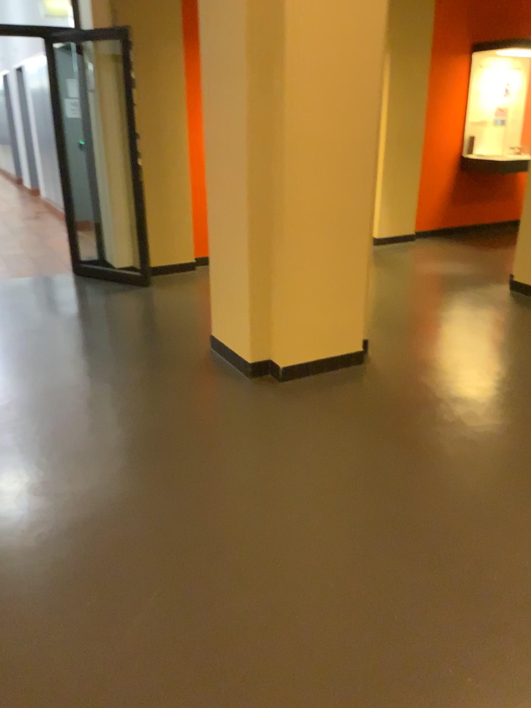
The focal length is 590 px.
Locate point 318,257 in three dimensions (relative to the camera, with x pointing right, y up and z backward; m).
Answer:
(0.29, 0.47, -3.15)

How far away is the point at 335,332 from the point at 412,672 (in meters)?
2.04

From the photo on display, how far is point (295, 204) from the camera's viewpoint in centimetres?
299

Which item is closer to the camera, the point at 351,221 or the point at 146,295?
the point at 351,221

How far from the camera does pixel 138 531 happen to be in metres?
2.12

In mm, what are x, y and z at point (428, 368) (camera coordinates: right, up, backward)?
(964, -127, -3471)

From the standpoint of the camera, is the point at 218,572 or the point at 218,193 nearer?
the point at 218,572

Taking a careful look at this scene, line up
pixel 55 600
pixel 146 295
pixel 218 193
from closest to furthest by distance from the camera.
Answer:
pixel 55 600
pixel 218 193
pixel 146 295

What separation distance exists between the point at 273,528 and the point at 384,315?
2569 mm

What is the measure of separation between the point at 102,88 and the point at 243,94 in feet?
7.55

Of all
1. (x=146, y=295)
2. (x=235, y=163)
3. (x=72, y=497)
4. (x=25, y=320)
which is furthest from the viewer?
(x=146, y=295)

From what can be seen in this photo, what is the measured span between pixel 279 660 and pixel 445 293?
389 cm

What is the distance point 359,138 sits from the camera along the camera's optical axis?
9.93ft

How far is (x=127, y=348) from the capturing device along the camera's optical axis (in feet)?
12.4

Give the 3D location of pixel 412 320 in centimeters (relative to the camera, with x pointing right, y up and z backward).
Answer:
(107, 18, -427)

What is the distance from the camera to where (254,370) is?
11.2 feet

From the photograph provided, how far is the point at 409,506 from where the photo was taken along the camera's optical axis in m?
2.26

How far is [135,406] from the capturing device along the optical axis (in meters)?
3.03

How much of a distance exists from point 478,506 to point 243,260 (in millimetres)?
1706

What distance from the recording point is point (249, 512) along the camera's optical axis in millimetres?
2227

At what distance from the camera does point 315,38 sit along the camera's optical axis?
275 cm

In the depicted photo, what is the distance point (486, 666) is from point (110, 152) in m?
4.41

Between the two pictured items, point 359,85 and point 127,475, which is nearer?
point 127,475
